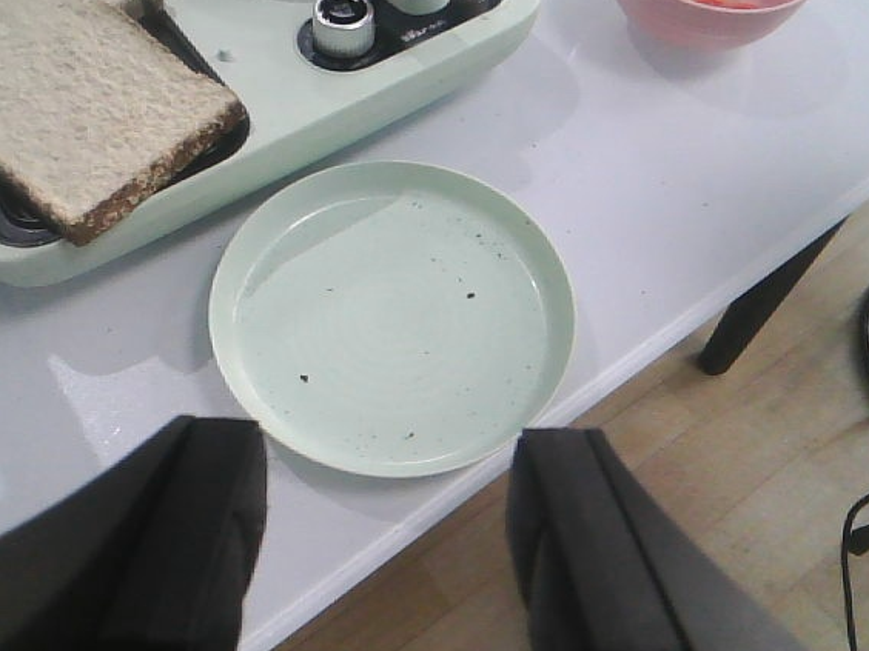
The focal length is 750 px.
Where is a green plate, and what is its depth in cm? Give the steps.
Pixel: (390, 316)
Edge pixels: (210, 319), (573, 319)
Apparent size = 573 - 210 = 363 px
True size ≈ 18.4 cm
Distance from the camera = focal length × true size / apparent size = 750 × 18.4 / 363 = 38.0 cm
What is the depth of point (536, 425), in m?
0.369
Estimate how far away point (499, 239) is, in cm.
42.3
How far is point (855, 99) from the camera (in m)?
0.498
